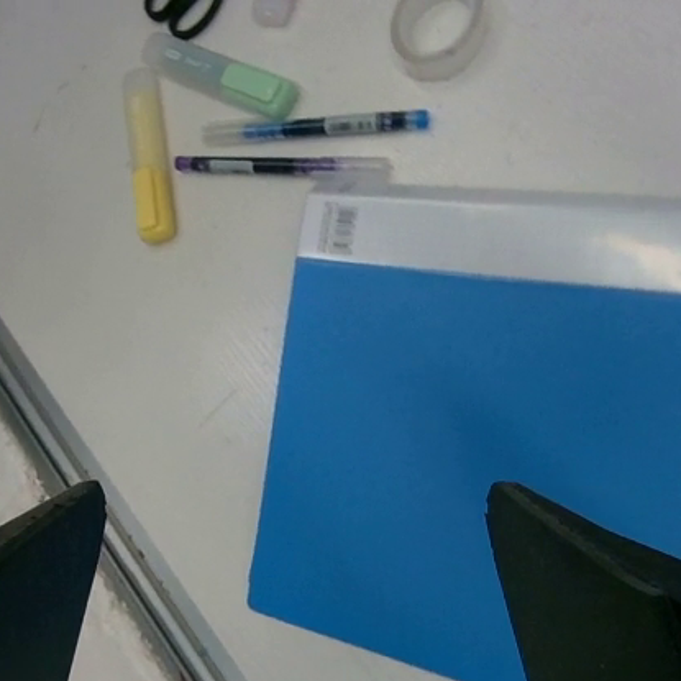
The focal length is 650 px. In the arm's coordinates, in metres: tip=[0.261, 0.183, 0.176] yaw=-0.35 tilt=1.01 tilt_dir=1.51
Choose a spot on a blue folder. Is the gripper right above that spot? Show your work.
Blue folder: pixel (652, 411)
Spot straight below the gripper: (455, 480)
Gap right in the picture ≈ 0.088 m
Gap up in the picture ≈ 0.029 m
Picture right, in the arm's axes = (cos(yaw), sin(yaw)) = (cos(-0.35), sin(-0.35)) = (0.939, -0.343)
Picture up, in the arm's axes = (-sin(yaw), cos(yaw)) = (0.343, 0.939)
Move = gap right × picture right + gap up × picture up = 0.088 × (0.939, -0.343) + 0.029 × (0.343, 0.939) = (0.093, -0.003) m
New position = tip + move = (0.261, 0.183) + (0.093, -0.003) = (0.354, 0.180) m
Length of the move = √(0.093² + (-0.003)²) = 0.093 m
Lined up (within 0.02 m)? 0.093 ≥ 0.02, so no
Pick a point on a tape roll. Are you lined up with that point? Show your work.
Tape roll: pixel (442, 64)
Spot straight below the gripper: (455, 480)
Gap right in the picture ≈ 0.003 m
Gap up in the picture ≈ 0.213 m
Picture right, in the arm's axes = (cos(yaw), sin(yaw)) = (cos(-0.35), sin(-0.35)) = (0.939, -0.343)
Picture up, in the arm's axes = (-sin(yaw), cos(yaw)) = (0.343, 0.939)
Move = gap right × picture right + gap up × picture up = 0.003 × (0.939, -0.343) + 0.213 × (0.343, 0.939) = (0.076, 0.199) m
New position = tip + move = (0.261, 0.183) + (0.076, 0.199) = (0.337, 0.382) m
Length of the move = √(0.076² + 0.199²) = 0.213 m
Lined up (within 0.02 m)? 0.213 ≥ 0.02, so no
